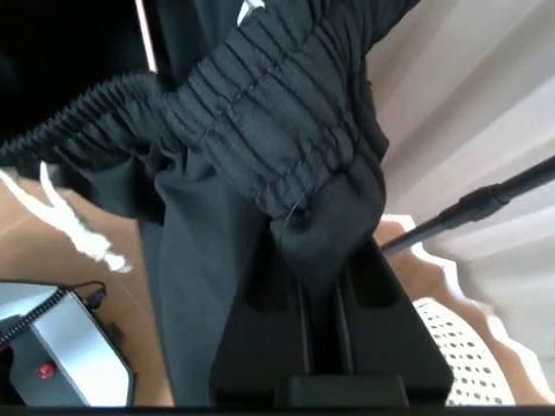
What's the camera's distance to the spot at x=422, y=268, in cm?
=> 130.2 centimeters
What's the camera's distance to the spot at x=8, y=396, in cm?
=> 74.6 centimeters
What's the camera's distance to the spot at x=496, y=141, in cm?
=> 83.7 centimeters
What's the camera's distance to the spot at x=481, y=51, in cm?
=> 72.6 centimeters
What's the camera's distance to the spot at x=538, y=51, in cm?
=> 64.5 centimeters
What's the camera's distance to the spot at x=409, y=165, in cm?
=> 111.2 centimeters
